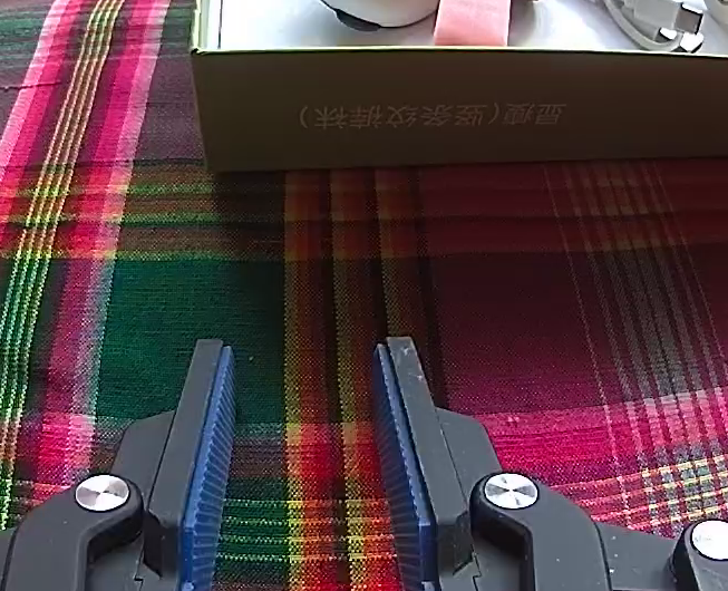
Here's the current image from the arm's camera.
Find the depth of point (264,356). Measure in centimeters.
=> 13.2 centimeters from the camera.
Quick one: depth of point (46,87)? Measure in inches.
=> Close to 6.6 inches.
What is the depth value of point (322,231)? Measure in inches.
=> About 5.8 inches.
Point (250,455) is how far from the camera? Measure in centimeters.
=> The depth is 12.3 centimeters.
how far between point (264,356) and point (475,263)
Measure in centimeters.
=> Roughly 4.9 centimeters.
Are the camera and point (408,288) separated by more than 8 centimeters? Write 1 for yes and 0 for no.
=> 1
